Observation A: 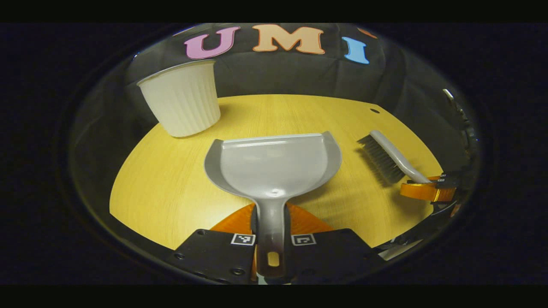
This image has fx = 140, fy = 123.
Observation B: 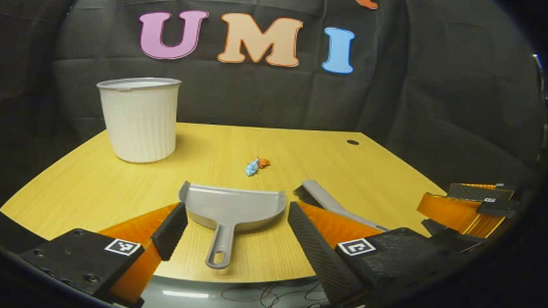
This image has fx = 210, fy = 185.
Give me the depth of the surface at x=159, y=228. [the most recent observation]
9.4 cm
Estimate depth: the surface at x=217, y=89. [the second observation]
64.4 cm
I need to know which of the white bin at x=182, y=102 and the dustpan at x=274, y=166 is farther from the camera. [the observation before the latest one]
the white bin
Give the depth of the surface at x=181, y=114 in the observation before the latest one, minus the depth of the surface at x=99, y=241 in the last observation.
18.8 cm
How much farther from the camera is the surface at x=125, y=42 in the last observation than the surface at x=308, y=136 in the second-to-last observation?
27.5 cm
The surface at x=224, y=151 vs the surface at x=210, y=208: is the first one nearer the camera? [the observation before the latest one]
no
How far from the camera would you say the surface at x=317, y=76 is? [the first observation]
49.6 cm
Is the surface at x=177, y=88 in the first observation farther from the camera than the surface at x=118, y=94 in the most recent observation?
no
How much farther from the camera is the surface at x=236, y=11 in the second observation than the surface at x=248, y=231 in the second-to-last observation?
45.1 cm
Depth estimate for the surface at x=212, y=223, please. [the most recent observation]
26.4 cm
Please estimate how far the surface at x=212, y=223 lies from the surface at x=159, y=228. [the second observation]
18.2 cm
